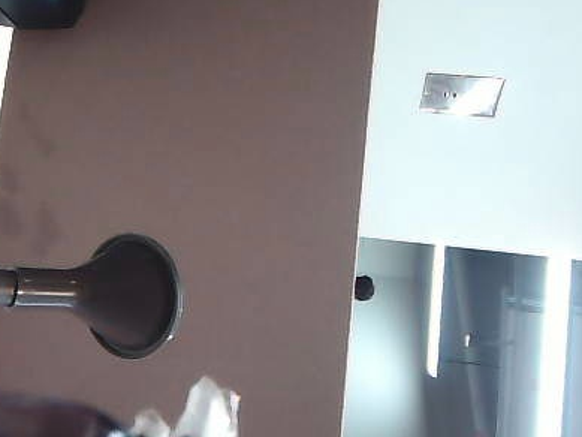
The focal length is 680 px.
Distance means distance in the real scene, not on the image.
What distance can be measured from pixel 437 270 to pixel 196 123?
4.14 meters

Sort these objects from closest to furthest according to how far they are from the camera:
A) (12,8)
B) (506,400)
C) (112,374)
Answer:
(12,8) → (112,374) → (506,400)

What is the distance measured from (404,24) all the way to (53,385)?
5.619 ft

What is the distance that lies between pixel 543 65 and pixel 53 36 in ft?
5.80

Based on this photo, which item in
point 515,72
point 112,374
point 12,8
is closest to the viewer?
point 12,8

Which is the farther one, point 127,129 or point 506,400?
point 506,400

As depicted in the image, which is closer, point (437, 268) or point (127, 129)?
point (127, 129)

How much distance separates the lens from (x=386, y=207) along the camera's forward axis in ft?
7.41

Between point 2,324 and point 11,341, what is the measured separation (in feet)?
0.06

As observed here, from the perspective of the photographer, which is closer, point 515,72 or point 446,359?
point 515,72

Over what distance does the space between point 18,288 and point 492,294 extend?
178.57 inches

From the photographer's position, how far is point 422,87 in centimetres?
210.0

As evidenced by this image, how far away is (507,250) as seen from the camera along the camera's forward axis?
2.29 metres

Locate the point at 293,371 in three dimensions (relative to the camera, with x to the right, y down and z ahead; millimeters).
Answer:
(2, 123, 557)

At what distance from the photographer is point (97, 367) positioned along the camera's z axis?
1.847 feet

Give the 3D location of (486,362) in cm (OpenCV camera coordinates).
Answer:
(123.7, 91.4, 454.4)

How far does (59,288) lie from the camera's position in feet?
0.91

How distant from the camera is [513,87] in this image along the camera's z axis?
2.09 metres

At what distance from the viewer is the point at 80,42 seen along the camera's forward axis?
23.22 inches

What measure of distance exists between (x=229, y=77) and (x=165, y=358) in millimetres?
245

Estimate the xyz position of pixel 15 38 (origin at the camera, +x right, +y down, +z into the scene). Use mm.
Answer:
(-250, -164, 593)

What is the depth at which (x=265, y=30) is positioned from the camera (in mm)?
586

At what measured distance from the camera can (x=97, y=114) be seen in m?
0.58
